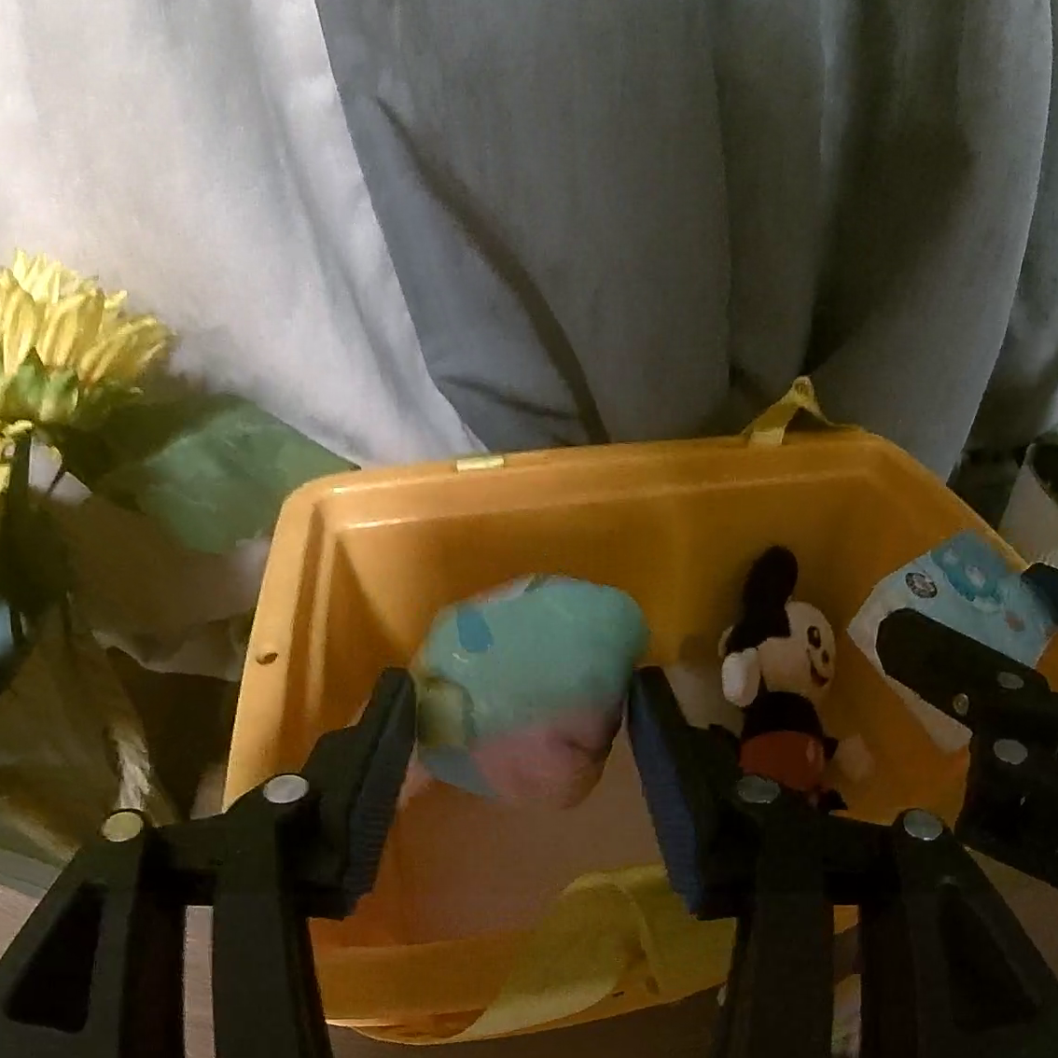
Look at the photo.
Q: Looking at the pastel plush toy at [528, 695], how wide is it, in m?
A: 0.042
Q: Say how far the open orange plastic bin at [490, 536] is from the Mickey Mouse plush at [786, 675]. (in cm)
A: 14.9
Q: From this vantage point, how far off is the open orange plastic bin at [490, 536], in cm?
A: 23.6
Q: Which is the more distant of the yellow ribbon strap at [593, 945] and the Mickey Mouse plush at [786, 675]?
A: Mickey Mouse plush
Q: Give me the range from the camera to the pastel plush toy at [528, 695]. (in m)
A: 0.105
